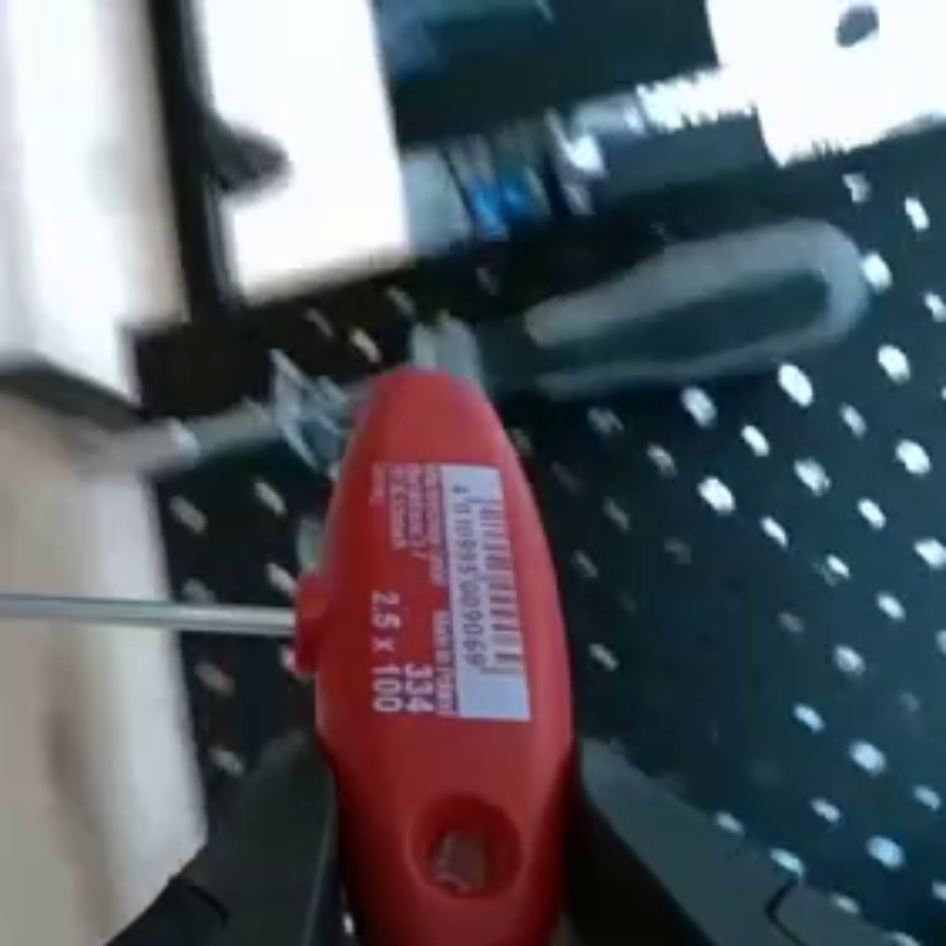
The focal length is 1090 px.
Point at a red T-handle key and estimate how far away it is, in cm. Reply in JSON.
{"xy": [427, 602], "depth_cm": 10.0}
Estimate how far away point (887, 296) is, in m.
0.280
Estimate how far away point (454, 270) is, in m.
0.308
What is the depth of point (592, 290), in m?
0.283
